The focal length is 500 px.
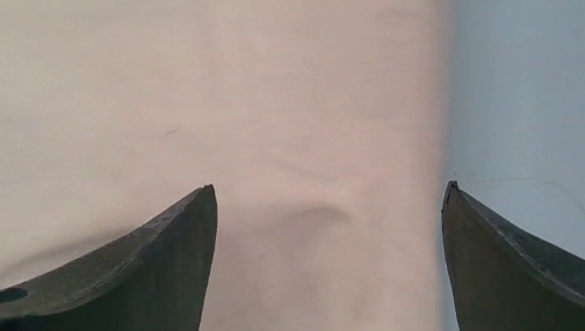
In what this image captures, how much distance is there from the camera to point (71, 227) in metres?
0.303

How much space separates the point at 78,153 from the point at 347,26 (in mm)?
175

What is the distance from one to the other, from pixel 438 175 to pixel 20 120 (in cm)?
24.5

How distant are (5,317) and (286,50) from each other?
24.6 centimetres

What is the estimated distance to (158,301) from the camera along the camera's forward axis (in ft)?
0.333

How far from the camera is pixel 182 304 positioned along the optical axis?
0.390 ft

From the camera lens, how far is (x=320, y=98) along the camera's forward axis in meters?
0.292

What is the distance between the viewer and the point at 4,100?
29.2 cm

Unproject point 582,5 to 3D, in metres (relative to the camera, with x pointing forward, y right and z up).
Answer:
(0.295, 0.182, 0.101)

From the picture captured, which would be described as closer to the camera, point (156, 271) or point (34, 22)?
point (156, 271)

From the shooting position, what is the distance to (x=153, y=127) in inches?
11.58

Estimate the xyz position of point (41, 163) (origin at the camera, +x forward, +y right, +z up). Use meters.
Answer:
(0.299, -0.143, 0.002)

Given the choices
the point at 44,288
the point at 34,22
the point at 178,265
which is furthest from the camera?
the point at 34,22

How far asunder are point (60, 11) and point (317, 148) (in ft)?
0.529

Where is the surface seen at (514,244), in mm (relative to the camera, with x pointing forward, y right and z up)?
(97, 45, -16)

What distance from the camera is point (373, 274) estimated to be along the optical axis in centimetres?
28.5

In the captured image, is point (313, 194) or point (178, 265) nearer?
point (178, 265)

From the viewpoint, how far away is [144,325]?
0.095 m

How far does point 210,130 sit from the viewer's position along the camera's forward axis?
29.3 cm

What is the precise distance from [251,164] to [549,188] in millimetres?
189

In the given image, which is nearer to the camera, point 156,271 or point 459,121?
point 156,271

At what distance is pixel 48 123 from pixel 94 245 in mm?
75

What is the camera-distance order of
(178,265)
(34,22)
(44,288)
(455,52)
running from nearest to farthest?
(44,288) < (178,265) < (34,22) < (455,52)
